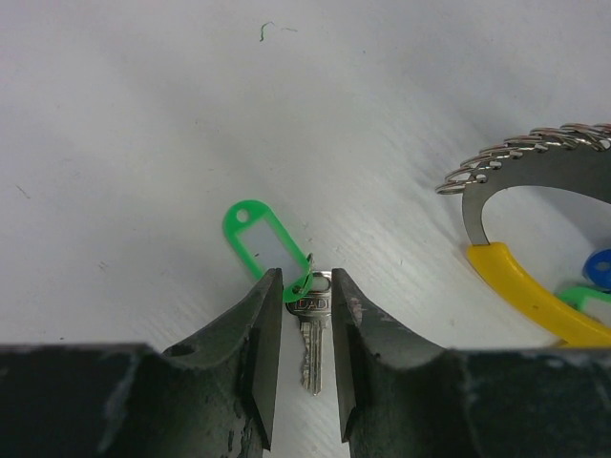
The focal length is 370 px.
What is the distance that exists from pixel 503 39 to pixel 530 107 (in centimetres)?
3.7

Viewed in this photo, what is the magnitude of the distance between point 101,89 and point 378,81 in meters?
0.12

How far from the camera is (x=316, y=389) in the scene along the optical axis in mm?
158

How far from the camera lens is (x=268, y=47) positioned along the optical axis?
0.17 meters

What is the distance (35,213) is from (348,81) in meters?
0.14

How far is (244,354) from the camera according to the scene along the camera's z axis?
0.07m

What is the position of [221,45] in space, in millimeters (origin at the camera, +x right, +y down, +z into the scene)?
(-40, -82, 165)

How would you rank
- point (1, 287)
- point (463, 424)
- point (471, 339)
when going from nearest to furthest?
point (463, 424) < point (1, 287) < point (471, 339)

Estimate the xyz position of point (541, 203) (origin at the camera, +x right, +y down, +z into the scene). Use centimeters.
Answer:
(11.4, -1.2, 18.3)

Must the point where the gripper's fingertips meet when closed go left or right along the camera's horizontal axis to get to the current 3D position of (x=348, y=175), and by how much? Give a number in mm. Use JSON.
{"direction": "right", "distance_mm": 19}

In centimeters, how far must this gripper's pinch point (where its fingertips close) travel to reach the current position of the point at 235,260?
3.2

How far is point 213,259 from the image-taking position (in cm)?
15.7

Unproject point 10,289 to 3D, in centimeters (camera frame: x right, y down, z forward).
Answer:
(-11.8, 2.4, 14.4)

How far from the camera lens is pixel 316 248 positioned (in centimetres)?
16.4

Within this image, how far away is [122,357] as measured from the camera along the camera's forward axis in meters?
0.03

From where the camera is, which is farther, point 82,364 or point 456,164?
point 456,164

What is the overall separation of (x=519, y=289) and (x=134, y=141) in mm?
179

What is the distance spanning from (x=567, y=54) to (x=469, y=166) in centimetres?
9.5

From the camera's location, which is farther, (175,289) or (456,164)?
(456,164)

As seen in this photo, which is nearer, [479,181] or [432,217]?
[479,181]

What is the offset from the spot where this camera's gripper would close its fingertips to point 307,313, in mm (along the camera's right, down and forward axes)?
(1, 17, 11)

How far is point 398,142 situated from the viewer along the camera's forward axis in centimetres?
17.4

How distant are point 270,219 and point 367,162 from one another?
0.169 feet

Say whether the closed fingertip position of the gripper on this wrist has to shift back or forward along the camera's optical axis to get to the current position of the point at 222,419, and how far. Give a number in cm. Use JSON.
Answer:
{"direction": "back", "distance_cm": 9.4}

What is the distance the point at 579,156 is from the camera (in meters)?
0.12

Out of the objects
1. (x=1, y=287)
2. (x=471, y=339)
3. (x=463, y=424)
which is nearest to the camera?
(x=463, y=424)

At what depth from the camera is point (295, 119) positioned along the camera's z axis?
0.17m
